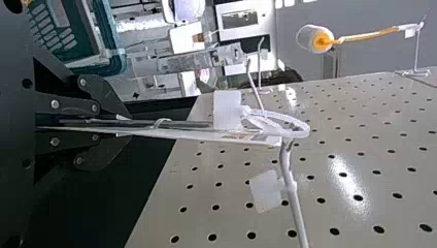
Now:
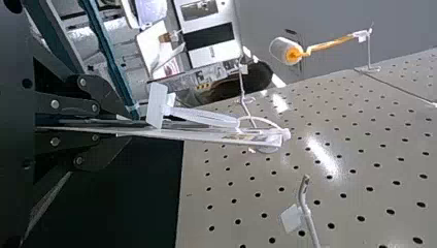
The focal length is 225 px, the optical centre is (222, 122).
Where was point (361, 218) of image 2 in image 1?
[379, 229]
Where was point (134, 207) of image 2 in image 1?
[113, 177]
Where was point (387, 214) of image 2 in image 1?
[420, 231]
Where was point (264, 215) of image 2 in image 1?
[249, 205]
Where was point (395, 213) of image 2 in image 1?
[434, 232]
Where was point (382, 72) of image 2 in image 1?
[432, 77]
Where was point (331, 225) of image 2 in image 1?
[334, 231]
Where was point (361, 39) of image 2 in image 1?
[408, 34]
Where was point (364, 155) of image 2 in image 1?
[394, 157]
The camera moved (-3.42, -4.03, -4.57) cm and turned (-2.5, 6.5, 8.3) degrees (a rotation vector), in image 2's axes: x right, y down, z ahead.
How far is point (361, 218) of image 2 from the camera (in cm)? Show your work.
Same point in image 1: (379, 229)
Lens distortion: small
Corrected for the turn = (379, 229) rotated by (2.5, -6.5, -8.3) degrees = (353, 190)
Parallax in y = 190 - 218 = -28 px
Pixels from centre = 190 - 122 = 68 px
Depth = (focal length * move down - pixels from centre * move ahead) / parallax = (225 * (-4.03) - 68 * (-4.57)) / (-28) = (-906.75 - (-310.76)) / (-28) = -595.99 / (-28) = 21.3 cm
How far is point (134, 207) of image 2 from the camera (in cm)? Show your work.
Same point in image 1: (113, 177)
Lens distortion: small
Corrected for the turn = (113, 177) rotated by (2.5, -6.5, -8.3) degrees = (90, 188)
Parallax in x = 90 - 134 = -44 px
Pixels from centre = 90 - 222 = -132 px
Depth = (focal length * move right - pixels from centre * move ahead) / parallax = (225 * (-3.42) - (-132) * (-4.57)) / (-44) = (-769.5 - 603.24) / (-44) = -1372.74 / (-44) = 31.2 cm
